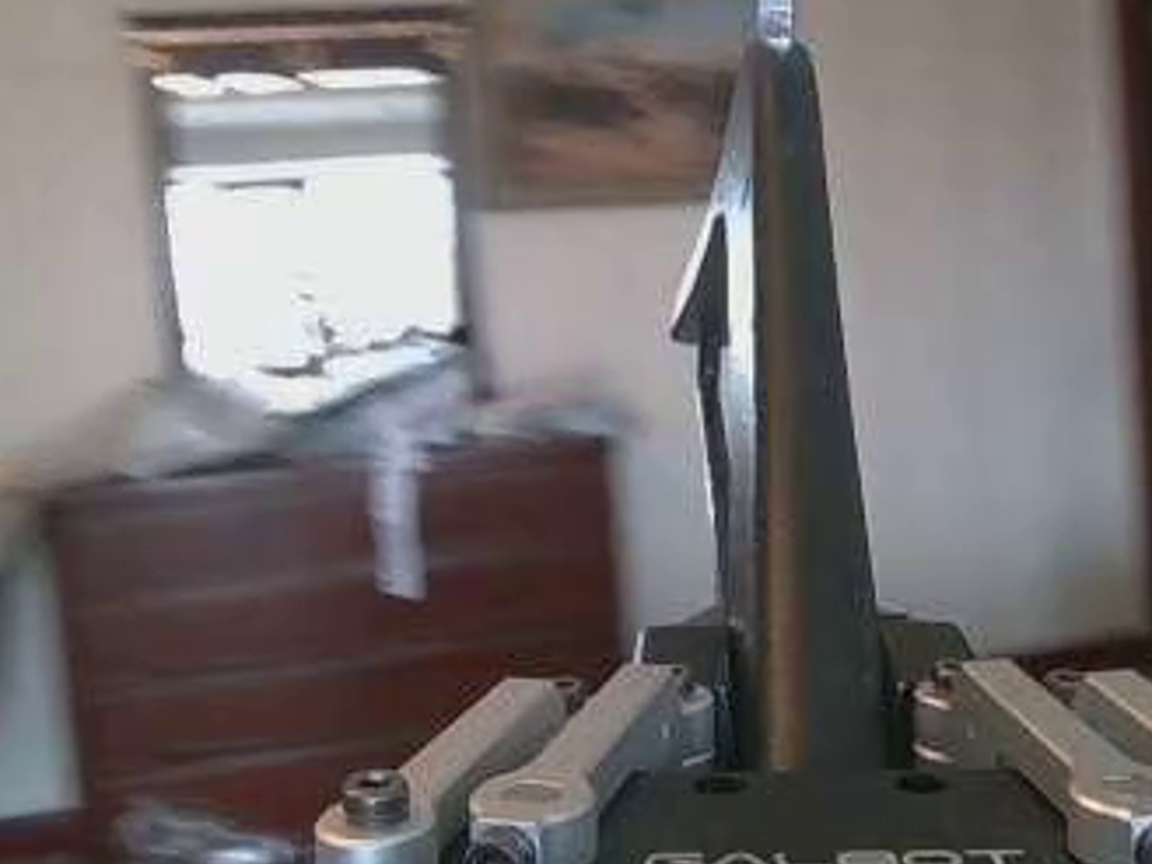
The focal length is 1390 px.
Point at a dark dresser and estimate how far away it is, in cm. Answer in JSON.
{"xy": [246, 669], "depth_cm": 284.5}
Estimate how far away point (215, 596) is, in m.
2.823
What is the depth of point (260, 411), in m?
2.941
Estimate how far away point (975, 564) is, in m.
3.845
